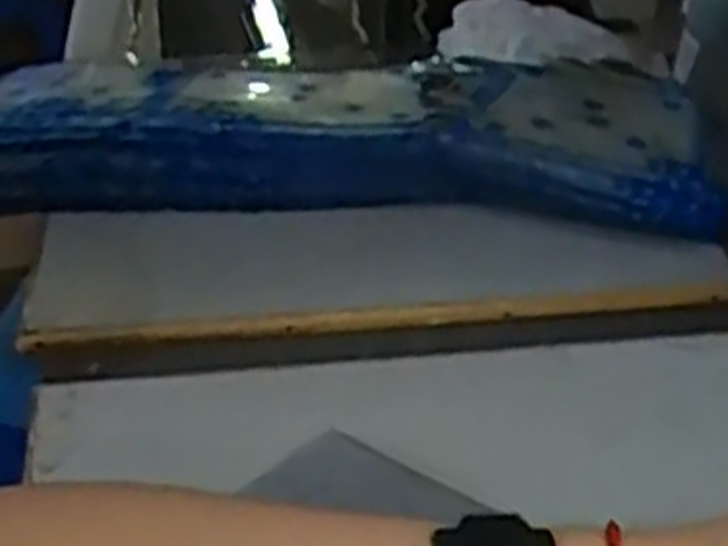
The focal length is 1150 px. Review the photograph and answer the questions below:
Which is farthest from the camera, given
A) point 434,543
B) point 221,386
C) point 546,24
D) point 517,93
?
point 546,24

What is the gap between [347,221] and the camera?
26.88 inches

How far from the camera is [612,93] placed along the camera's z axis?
2.363 ft

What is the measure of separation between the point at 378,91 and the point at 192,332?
21.4 cm

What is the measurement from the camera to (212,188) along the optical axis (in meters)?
0.666

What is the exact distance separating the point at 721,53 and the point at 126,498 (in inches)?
21.10

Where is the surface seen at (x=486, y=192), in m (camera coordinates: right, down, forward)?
(0.070, -0.045, 0.652)

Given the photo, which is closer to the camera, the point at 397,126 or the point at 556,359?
the point at 556,359

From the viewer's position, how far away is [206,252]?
68.4 centimetres

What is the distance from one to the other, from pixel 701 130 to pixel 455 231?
161mm

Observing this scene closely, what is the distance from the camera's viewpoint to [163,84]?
0.715 metres

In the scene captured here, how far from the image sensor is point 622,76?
0.738 meters

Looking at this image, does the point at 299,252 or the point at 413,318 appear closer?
the point at 413,318

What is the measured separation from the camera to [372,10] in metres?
2.071

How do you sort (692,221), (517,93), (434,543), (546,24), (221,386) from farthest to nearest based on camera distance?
(546,24) > (517,93) > (692,221) > (221,386) > (434,543)

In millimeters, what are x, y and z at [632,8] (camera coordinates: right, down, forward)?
(239, -235, 1032)

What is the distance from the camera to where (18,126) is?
66.2 centimetres

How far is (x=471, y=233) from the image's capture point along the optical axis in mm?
668

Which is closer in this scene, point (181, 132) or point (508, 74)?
point (181, 132)

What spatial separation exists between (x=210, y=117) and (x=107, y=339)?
16.5 centimetres

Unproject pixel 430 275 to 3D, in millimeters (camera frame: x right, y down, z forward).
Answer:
(40, 2, 682)

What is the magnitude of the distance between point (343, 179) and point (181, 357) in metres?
0.167

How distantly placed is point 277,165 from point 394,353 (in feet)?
0.475
